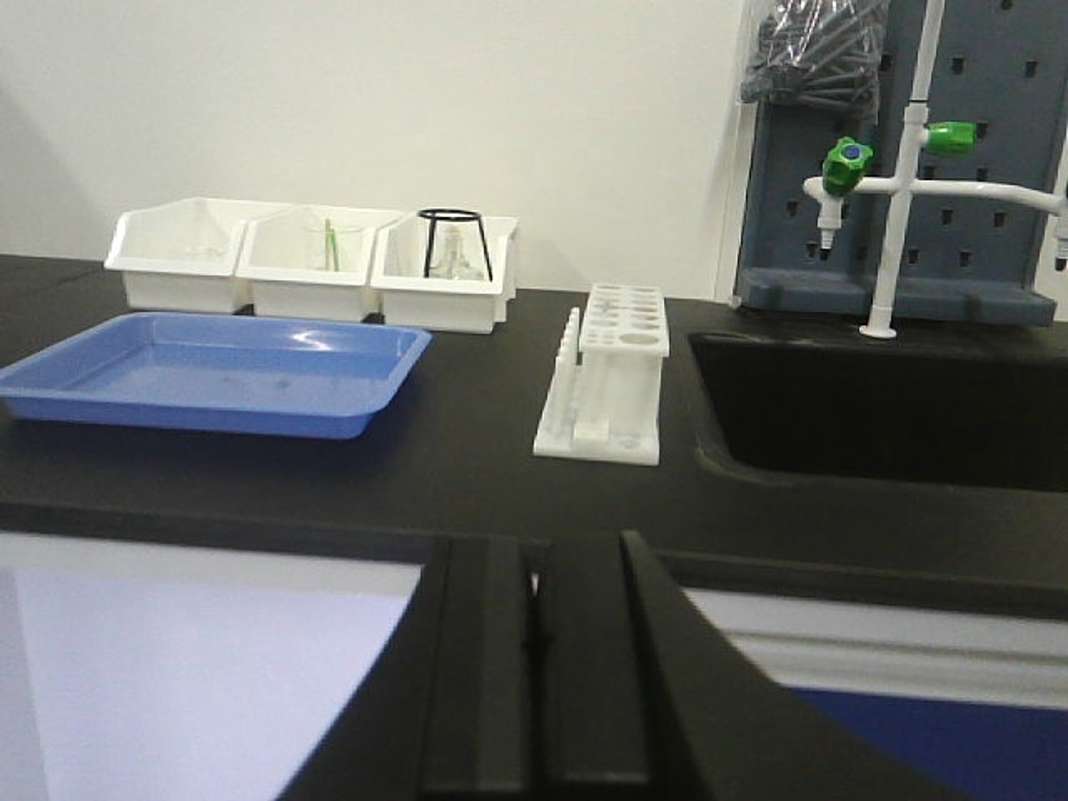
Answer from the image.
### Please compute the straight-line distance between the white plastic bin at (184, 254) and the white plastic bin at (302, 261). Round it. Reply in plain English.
Best guess: 0.15 meters.

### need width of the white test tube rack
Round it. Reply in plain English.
Around 0.09 meters across.

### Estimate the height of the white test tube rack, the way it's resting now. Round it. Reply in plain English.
It's 0.10 meters tall.

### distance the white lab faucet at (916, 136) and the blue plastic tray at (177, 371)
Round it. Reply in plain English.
Around 0.86 meters.

